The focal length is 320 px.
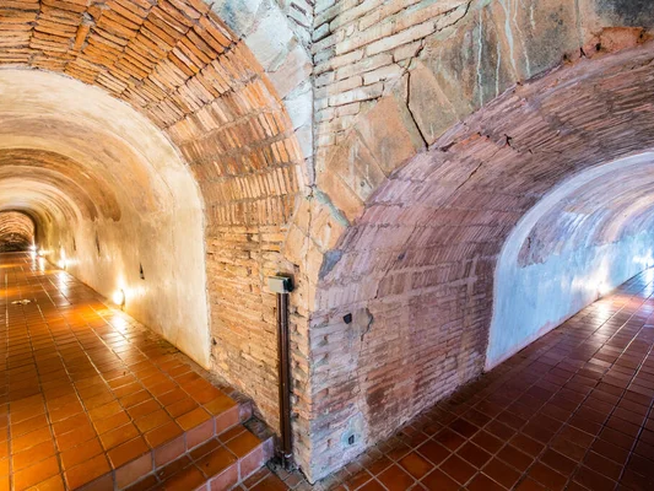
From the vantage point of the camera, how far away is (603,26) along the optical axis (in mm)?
1398

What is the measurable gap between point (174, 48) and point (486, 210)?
356 cm

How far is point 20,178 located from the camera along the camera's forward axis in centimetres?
878

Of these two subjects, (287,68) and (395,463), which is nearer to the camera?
(287,68)

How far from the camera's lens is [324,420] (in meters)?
3.21

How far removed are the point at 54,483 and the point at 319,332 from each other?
253cm

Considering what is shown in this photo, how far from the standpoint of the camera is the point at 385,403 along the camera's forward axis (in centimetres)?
376

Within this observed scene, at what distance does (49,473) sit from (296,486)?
2176 millimetres

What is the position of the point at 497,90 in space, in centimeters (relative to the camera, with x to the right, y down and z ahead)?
(93, -84, 173)

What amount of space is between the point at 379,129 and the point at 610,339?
7967mm

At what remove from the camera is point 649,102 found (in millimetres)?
2046

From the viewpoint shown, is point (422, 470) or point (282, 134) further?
point (422, 470)

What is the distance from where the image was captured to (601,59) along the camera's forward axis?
1542 millimetres

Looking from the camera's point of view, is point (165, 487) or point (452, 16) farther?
point (165, 487)

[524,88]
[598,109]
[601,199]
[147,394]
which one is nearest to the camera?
[524,88]

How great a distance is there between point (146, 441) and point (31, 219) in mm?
24568

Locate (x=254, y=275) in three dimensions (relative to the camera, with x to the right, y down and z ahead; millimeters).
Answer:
(-795, 330, 3565)

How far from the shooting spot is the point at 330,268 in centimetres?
286

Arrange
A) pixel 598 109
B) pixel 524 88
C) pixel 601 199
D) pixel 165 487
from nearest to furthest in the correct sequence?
pixel 524 88 < pixel 598 109 < pixel 165 487 < pixel 601 199

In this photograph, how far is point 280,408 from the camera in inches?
131

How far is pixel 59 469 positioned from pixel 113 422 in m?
0.63

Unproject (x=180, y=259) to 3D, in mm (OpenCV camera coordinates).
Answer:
(-2205, 212, 4916)

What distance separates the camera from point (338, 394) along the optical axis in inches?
129
